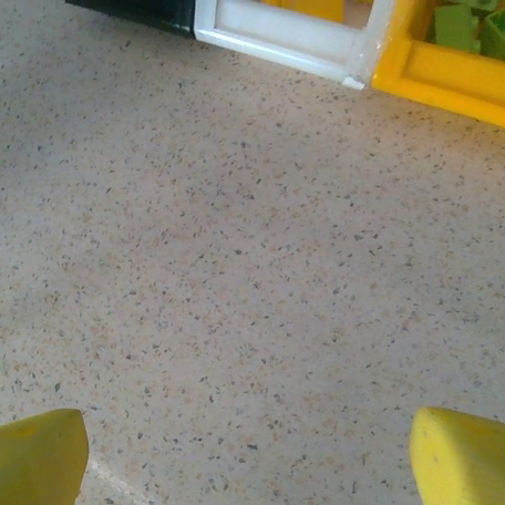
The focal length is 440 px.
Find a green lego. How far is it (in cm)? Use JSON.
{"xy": [454, 22], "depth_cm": 23.7}
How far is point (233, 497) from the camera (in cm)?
22.6
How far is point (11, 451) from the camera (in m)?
0.070
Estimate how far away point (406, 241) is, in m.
0.246
